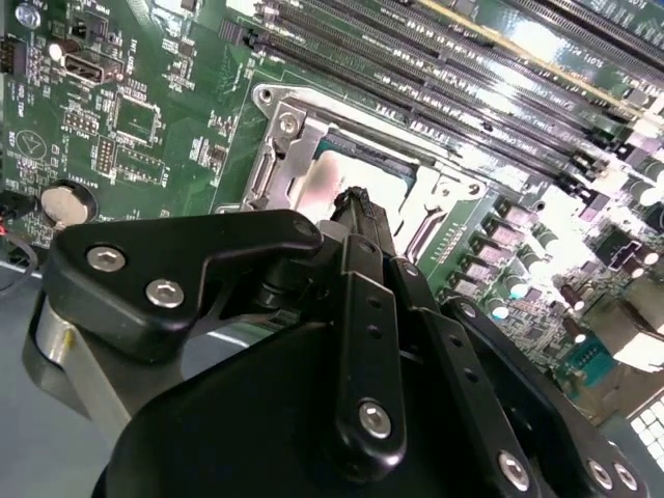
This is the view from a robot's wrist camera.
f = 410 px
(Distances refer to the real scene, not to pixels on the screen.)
The spot at pixel (268,240) lies at a distance from the spot at pixel (516,282) of about one hundred thirty-nine millimetres.
The spot at pixel (227,237) appears at a camera distance of ninety-six millimetres.
The z-distance from the camera to the spot at pixel (410,244) is one hundred eighty-seven millimetres.
Relative to the camera, the spot at pixel (509,461) sits at a depth of sixty-eight millimetres.
The spot at pixel (289,269) sits one hundred nine millimetres from the camera.
Measured point to point, the spot at pixel (509,461) and the spot at pixel (289,269) are sixty-five millimetres apart.
From the viewpoint of this photo, the spot at pixel (516,282) is one hundred ninety-four millimetres away.
The depth of the spot at pixel (420,216) is one hundred seventy-nine millimetres.
